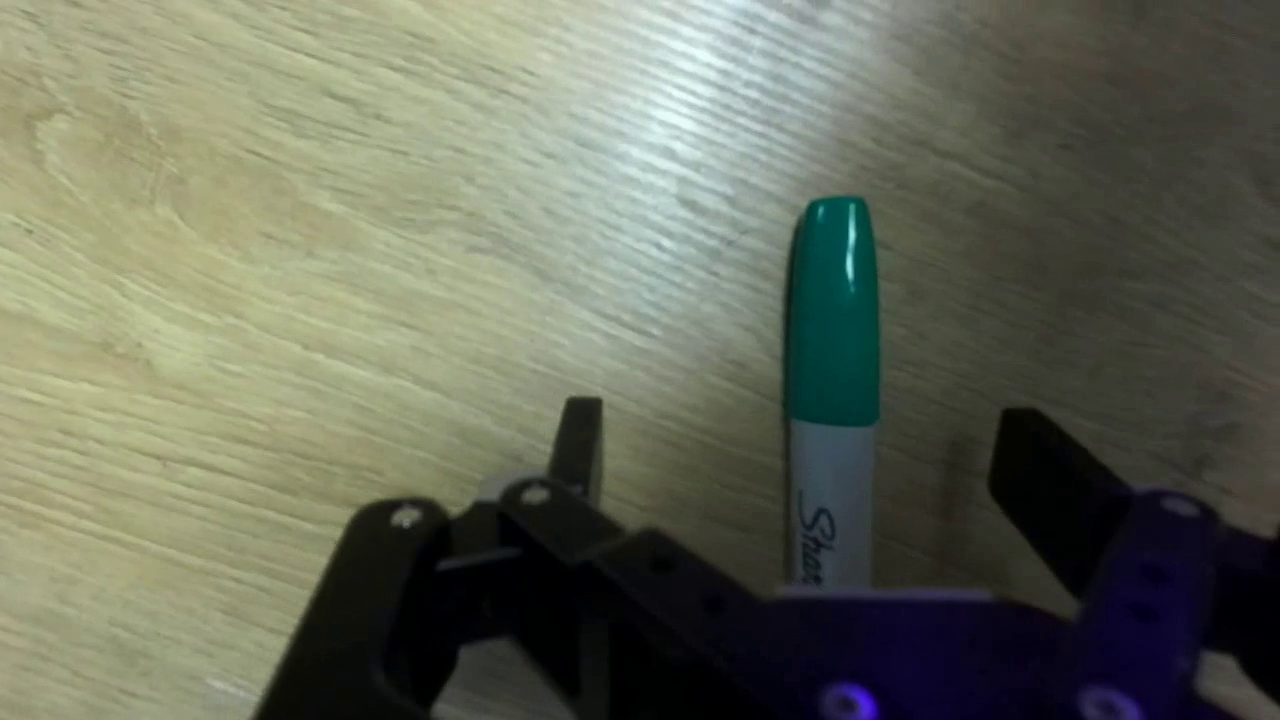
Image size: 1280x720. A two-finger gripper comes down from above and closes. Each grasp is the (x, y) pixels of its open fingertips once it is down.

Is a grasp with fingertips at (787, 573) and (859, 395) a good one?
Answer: No

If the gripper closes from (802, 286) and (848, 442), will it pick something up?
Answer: No

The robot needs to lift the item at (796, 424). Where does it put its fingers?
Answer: [[737, 392], [912, 392]]

